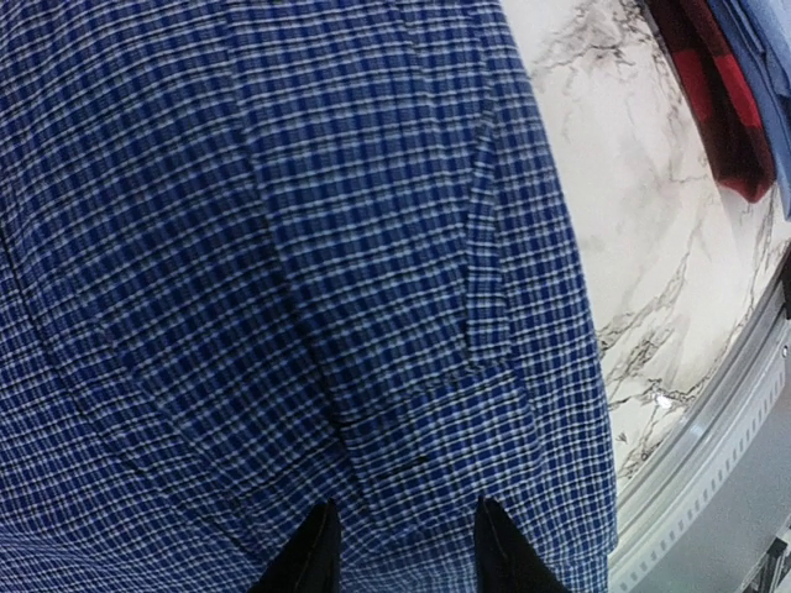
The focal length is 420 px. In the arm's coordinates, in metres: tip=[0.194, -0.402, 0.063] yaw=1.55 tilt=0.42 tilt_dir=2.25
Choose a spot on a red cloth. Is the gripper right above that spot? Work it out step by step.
Red cloth: at (723, 105)
Where the gripper would land: (370, 454)
Gap right in the picture ≈ 0.189 m
Gap up in the picture ≈ 0.142 m
Picture right, in the arm's axes = (cos(yaw), sin(yaw)) = (cos(1.55), sin(1.55)) = (0.021, 1.000)
Picture up, in the arm's axes = (-sin(yaw), cos(yaw)) = (-1.000, 0.021)
Move = gap right × picture right + gap up × picture up = 0.189 × (0.021, 1.000) + 0.142 × (-1.000, 0.021) = (-0.138, 0.192) m
New position = tip + move = (0.194, -0.402) + (-0.138, 0.192) = (0.056, -0.210) m
Distance to move = √((-0.138)² + 0.192²) = 0.236 m
Lined up (within 0.02 m)? 0.236 ≥ 0.02, so no
